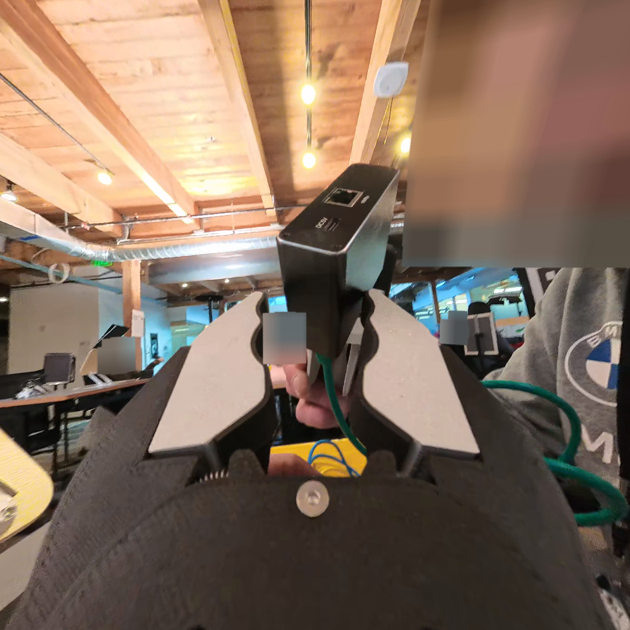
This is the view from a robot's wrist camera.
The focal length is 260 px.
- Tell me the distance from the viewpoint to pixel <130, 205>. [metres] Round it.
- 4.0 m
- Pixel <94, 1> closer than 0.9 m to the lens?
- nope
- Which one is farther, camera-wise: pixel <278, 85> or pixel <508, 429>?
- pixel <278, 85>
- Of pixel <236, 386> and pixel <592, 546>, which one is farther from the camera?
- pixel <592, 546>
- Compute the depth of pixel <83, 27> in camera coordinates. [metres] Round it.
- 1.9 m
